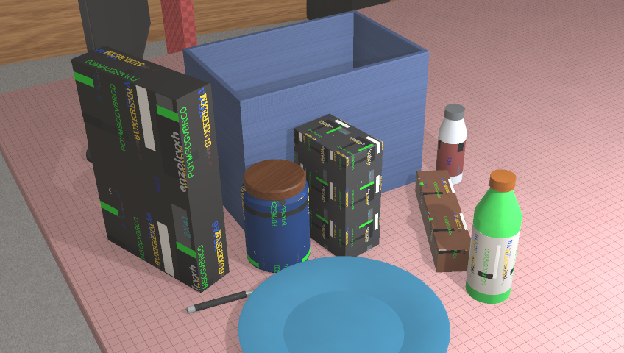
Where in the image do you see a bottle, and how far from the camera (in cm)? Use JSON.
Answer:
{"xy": [494, 240], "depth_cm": 91.1}

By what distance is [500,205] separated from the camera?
35.25 inches

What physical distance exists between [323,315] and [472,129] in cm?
54.6

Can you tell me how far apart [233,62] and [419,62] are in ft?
0.933

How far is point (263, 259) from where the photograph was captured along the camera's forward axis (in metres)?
1.009

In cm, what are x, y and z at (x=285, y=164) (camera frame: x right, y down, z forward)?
(-3.6, -1.6, 100.5)

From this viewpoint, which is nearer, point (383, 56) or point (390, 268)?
point (390, 268)

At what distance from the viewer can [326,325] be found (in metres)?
0.931

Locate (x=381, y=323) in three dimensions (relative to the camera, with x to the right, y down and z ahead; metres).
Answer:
(0.085, 0.180, 0.932)

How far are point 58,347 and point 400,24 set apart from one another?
1.287m

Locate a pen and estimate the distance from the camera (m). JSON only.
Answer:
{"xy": [218, 301], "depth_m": 0.966}

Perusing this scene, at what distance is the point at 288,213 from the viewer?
968 millimetres

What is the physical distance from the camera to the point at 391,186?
118.5 cm

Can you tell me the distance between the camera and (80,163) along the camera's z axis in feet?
4.178

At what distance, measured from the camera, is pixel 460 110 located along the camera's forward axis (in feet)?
3.747

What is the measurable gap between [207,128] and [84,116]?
193 mm

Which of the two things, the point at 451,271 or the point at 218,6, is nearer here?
the point at 451,271

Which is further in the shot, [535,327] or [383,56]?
[383,56]

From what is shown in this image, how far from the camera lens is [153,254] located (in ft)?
3.365
